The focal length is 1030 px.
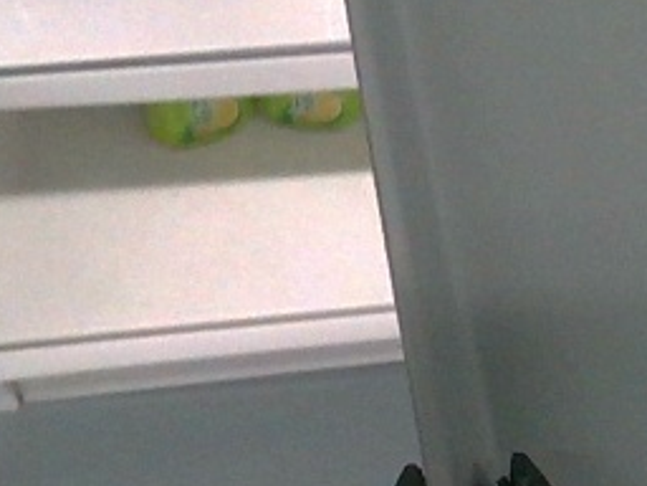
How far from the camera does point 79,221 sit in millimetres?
892

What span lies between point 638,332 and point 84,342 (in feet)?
2.53

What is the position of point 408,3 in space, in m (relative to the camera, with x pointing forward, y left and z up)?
(0.137, -0.011, 0.032)

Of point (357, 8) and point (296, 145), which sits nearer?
point (357, 8)

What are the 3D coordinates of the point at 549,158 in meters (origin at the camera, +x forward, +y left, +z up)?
(0.124, -0.028, 0.010)

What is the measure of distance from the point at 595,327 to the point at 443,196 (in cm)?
2.4

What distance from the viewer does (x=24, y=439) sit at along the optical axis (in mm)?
966

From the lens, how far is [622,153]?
0.12 metres

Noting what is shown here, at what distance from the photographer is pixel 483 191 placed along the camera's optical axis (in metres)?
0.12

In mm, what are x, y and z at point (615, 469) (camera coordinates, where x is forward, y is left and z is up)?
(102, -30, -23)

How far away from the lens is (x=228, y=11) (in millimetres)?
669

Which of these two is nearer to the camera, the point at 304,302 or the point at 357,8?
the point at 357,8

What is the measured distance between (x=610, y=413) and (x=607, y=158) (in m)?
0.03

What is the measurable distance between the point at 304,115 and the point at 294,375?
0.849ft

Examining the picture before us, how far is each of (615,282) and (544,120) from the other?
2.4cm

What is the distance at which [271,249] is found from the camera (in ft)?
2.89

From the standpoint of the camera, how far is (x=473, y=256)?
4.56 inches

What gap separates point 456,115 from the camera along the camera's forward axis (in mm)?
127

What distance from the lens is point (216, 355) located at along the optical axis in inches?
33.89
